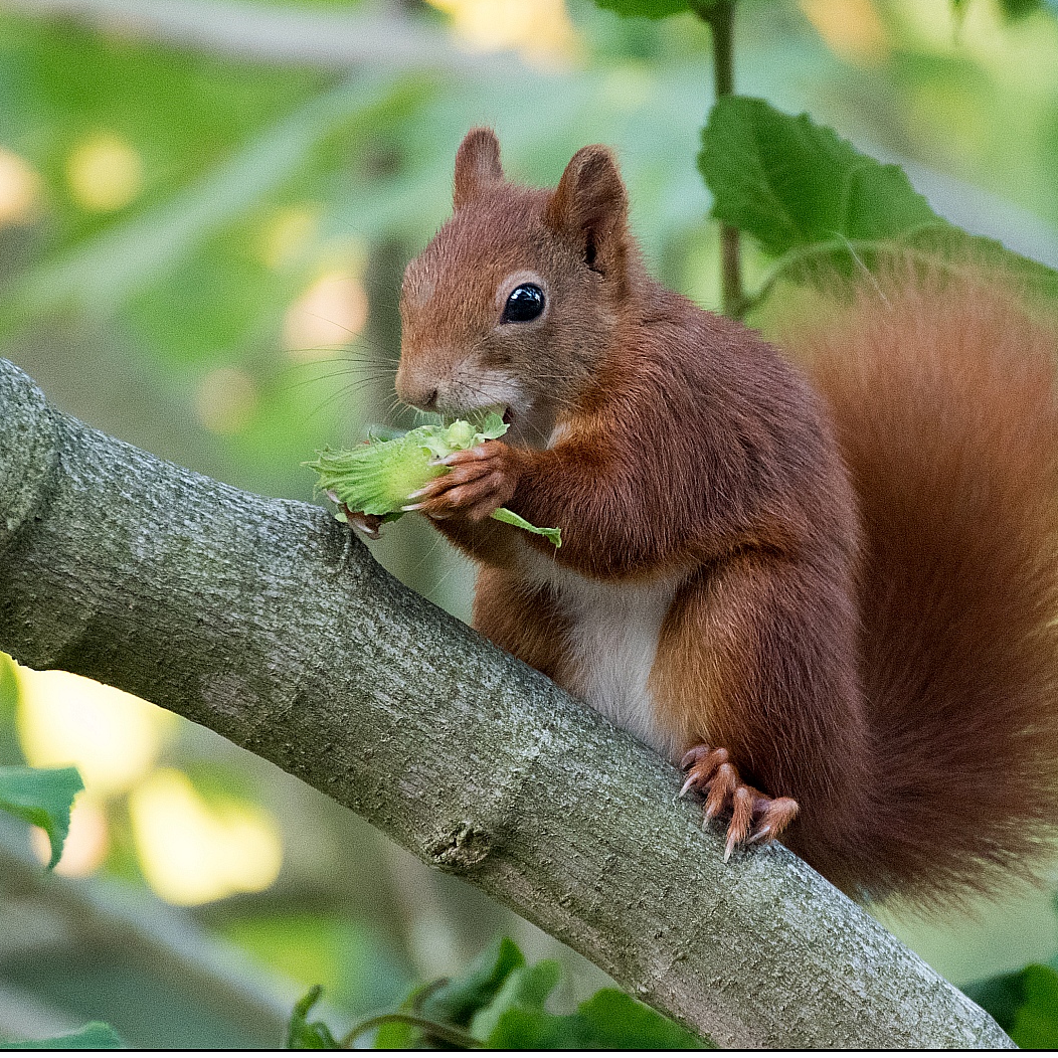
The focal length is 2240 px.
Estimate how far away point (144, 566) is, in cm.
34.3
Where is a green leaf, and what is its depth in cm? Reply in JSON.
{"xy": [883, 219], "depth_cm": 46.4}
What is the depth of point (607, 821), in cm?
37.2
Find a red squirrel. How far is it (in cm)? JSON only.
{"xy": [781, 533], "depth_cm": 41.9}
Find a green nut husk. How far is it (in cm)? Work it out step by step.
Pixel: (404, 470)
Endpoints: (308, 467), (558, 528)
Span in the image = sqrt((558 - 308)**2 + (528 - 467)**2) = 257 px
Actual span ~ 4.3 cm
Depth = focal length * actual span / span in the image = 2240 * 4.3 / 257 = 37.5 cm
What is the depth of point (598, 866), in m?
0.370
